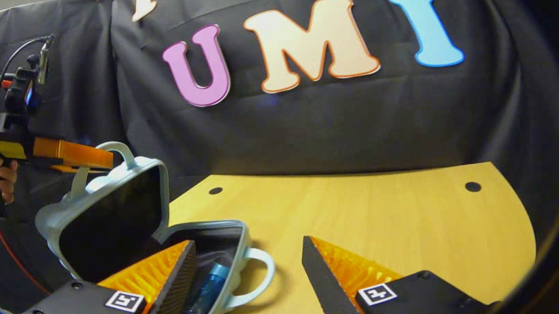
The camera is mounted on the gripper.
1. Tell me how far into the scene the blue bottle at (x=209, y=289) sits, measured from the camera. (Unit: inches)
Close to 11.9 in.
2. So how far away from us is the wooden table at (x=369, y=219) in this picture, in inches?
About 19.4 in.
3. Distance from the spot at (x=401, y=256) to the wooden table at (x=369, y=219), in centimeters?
15.1 cm
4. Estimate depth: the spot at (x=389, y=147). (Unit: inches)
That's 26.0 in.
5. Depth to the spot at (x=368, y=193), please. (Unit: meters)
It's roughly 0.597 m from the lens.
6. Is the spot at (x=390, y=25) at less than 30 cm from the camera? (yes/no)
no
